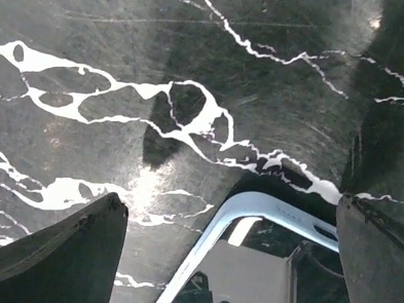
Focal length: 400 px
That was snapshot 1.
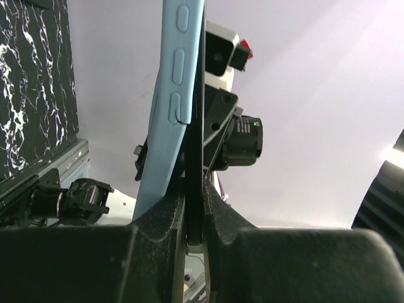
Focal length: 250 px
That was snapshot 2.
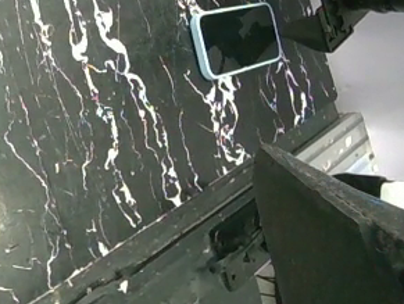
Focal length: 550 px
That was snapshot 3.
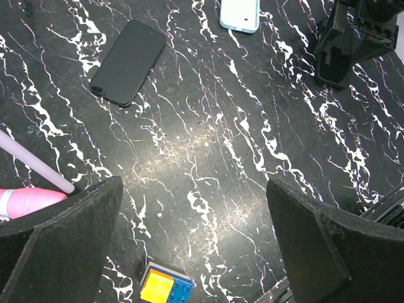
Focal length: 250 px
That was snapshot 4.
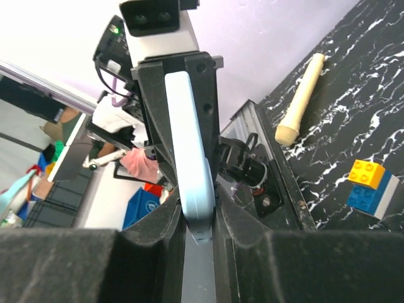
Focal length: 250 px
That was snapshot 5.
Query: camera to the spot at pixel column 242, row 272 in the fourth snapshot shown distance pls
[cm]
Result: roughly 39.0 centimeters
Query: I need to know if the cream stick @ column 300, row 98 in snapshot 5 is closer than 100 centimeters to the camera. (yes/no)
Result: yes
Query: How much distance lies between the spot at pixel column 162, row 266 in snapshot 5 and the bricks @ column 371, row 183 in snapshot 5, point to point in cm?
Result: roughly 35.4 centimeters
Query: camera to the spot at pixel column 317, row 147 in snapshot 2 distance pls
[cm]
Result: roughly 75.3 centimeters
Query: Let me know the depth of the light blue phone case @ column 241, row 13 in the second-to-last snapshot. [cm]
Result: roughly 47.3 centimeters
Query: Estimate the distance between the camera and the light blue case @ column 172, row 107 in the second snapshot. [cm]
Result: roughly 9.0 centimeters
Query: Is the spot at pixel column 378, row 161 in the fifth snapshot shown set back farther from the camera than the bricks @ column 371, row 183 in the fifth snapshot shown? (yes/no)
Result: yes
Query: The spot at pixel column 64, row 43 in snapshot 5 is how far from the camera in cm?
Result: roughly 67.0 centimeters
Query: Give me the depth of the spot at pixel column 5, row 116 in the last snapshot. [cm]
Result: roughly 282.7 centimeters
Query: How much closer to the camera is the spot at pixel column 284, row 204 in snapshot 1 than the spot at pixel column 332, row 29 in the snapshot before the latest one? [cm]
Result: 27.8 centimeters
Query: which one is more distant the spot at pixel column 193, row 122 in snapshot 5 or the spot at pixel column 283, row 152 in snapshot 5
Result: the spot at pixel column 283, row 152 in snapshot 5
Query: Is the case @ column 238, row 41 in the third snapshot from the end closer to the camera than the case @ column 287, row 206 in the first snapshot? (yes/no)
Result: no
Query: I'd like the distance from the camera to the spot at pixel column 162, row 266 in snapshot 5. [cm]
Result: roughly 6.0 centimeters
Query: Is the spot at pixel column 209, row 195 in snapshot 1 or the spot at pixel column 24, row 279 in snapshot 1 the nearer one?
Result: the spot at pixel column 24, row 279 in snapshot 1
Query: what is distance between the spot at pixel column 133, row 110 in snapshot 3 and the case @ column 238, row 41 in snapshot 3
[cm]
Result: roughly 18.9 centimeters
